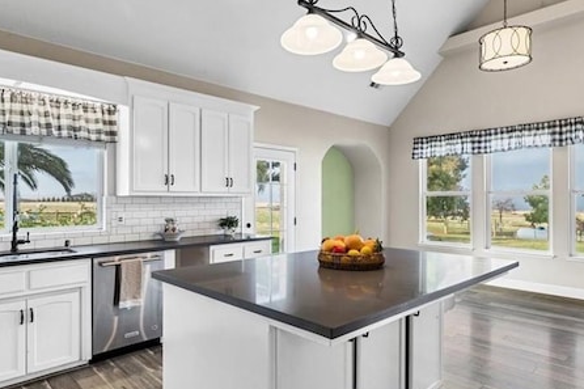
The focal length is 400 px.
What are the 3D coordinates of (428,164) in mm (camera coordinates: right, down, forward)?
(2293, -505, 6754)

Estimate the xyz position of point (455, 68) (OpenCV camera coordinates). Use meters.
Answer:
(2.51, -1.94, 6.21)

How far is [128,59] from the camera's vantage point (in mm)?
3859

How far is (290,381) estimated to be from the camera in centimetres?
161

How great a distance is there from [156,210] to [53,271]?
138 cm

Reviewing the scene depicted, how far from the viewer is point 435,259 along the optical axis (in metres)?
2.53

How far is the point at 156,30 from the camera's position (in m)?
3.72

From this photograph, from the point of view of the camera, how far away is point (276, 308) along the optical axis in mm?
1426

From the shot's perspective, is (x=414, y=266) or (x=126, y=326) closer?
(x=414, y=266)

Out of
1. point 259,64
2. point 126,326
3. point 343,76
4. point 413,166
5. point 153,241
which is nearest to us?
point 126,326

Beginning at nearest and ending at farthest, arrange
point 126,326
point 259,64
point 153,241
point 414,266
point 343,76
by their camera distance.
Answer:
point 414,266 < point 126,326 < point 153,241 < point 259,64 < point 343,76

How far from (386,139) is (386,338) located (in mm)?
5380

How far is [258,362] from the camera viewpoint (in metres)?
1.60

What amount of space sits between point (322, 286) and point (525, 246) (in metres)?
4.98

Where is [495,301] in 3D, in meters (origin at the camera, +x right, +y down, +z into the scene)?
(2.52, 1.33, 5.00)

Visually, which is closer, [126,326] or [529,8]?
[126,326]

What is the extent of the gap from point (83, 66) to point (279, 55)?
211 cm

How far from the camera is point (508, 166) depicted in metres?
5.84

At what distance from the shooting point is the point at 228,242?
396cm

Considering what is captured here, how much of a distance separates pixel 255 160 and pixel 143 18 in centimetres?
209

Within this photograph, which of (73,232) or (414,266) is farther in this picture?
(73,232)

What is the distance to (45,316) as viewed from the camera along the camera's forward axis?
2786 millimetres

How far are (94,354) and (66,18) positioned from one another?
8.93 ft
